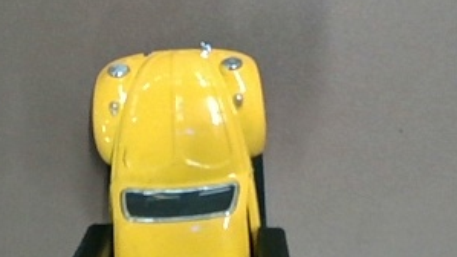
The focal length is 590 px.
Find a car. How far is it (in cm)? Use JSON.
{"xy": [179, 115], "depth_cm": 14.7}
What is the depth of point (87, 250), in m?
0.143
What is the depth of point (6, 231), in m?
0.177
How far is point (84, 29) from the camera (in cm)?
17.7
